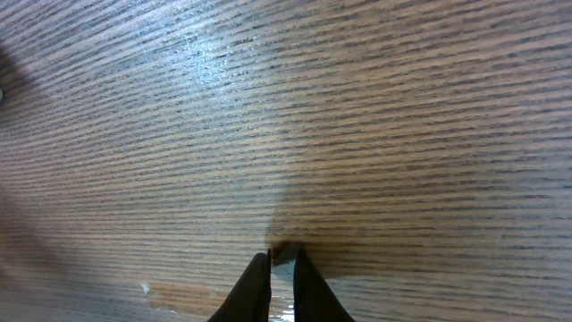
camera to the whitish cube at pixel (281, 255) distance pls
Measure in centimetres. About 9.8 centimetres
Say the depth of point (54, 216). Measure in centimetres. About 13.2 centimetres
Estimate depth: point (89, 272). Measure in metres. About 0.143 metres
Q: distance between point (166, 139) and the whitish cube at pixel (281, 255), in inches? About 2.1 inches
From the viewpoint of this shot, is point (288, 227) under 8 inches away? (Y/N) Y
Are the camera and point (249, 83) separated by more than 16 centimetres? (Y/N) N
